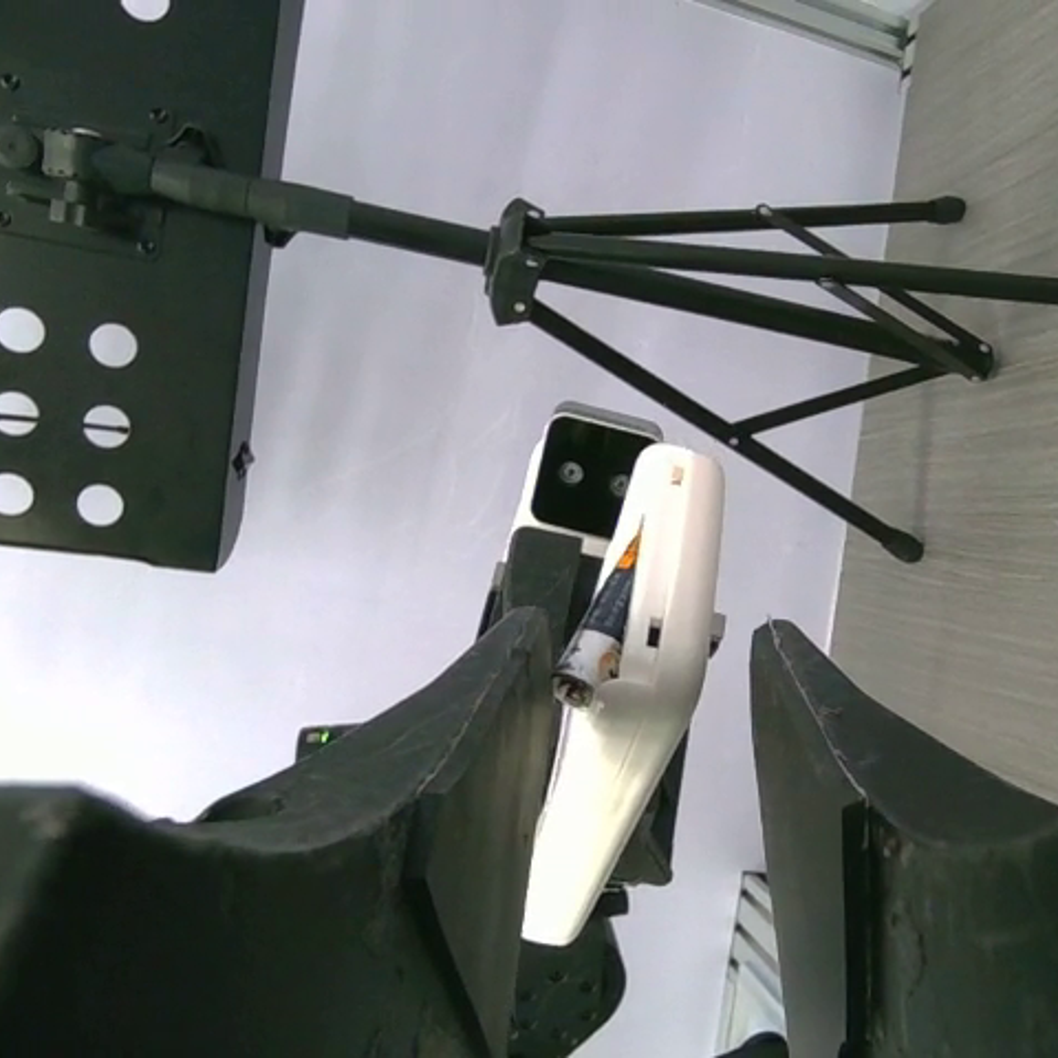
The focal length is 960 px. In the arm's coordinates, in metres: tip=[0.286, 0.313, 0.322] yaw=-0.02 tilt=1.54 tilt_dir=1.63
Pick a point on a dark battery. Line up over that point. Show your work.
Dark battery: pixel (602, 620)
Going straight down, the gripper lands at: (649, 639)
Gap right in the image ≈ -0.004 m
Gap up in the image ≈ 0.005 m
Image right, in the arm's axes = (cos(yaw), sin(yaw)) = (cos(-0.02), sin(-0.02)) = (1.000, -0.020)
Image up, in the arm's axes = (-sin(yaw), cos(yaw)) = (0.020, 1.000)
Move = gap right × image right + gap up × image up = -0.004 × (1.000, -0.020) + 0.005 × (0.020, 1.000) = (-0.004, 0.005) m
Goal = tip + move = (0.286, 0.313) + (-0.004, 0.005) = (0.282, 0.318) m
Distance to move = √((-0.004)² + 0.005²) = 0.006 m
Lined up before the move (within 0.02 m)? 0.006 < 0.02, so yes
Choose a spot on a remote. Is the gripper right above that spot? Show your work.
Remote: pixel (644, 706)
Going straight down, the gripper lands at: (649, 639)
Gap right in the image ≈ -0.003 m
Gap up in the image ≈ -0.010 m
Image right, in the arm's axes = (cos(yaw), sin(yaw)) = (cos(-0.02), sin(-0.02)) = (1.000, -0.020)
Image up, in the arm's axes = (-sin(yaw), cos(yaw)) = (0.020, 1.000)
Move = gap right × image right + gap up × image up = -0.003 × (1.000, -0.020) + (-0.010) × (0.020, 1.000) = (-0.003, -0.010) m
Goal = tip + move = (0.286, 0.313) + (-0.003, -0.010) = (0.283, 0.303) m
Distance to move = √((-0.003)² + (-0.010)²) = 0.010 m
Lined up (within 0.02 m)? 0.010 < 0.02, so yes
